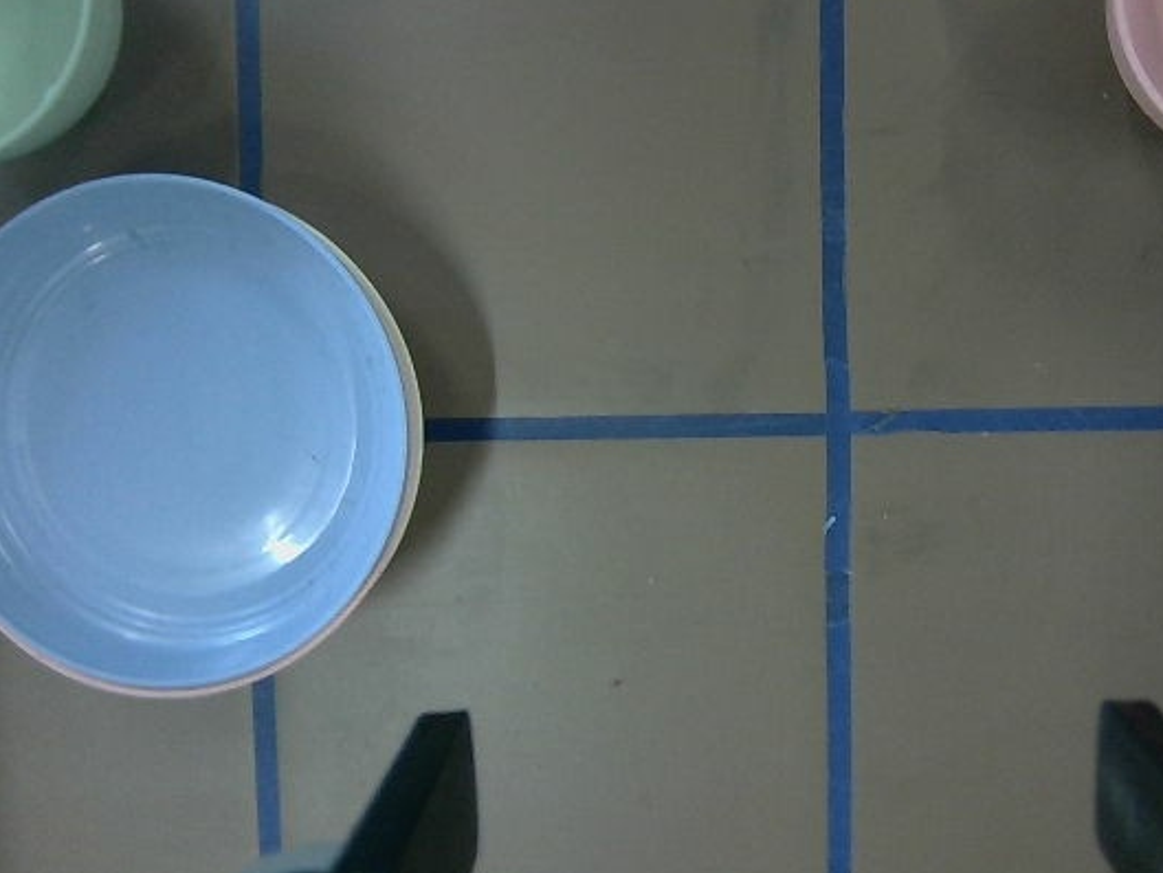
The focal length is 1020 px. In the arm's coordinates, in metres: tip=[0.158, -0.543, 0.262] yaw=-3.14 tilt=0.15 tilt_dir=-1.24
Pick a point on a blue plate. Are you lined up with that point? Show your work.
Blue plate: pixel (207, 405)
Going straight down, the gripper lands at: (765, 515)
Gap right in the image: about -0.234 m
Gap up in the image: about 0.050 m
Image right, in the arm's axes = (cos(yaw), sin(yaw)) = (cos(-3.14), sin(-3.14)) = (-1.000, -0.002)
Image up, in the arm's axes = (-sin(yaw), cos(yaw)) = (0.002, -1.000)
Move = gap right * image right + gap up * image up = -0.234 * (-1.000, -0.002) + 0.050 * (0.002, -1.000) = (0.234, -0.050) m
Target = tip + move = (0.158, -0.543) + (0.234, -0.050) = (0.392, -0.593) m
Distance to move = sqrt(0.234^2 + (-0.050)^2) = 0.239 m
Lined up (within 0.02 m)? 0.239 >= 0.02, so no
